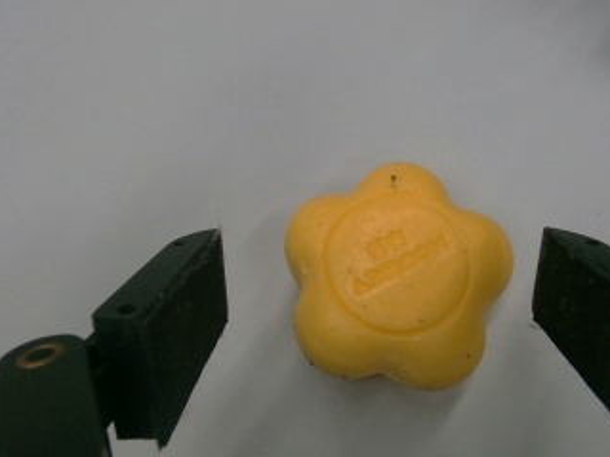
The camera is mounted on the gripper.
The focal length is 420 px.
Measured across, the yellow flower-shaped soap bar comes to 5.9 centimetres.
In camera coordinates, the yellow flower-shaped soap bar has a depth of 10.8 centimetres.
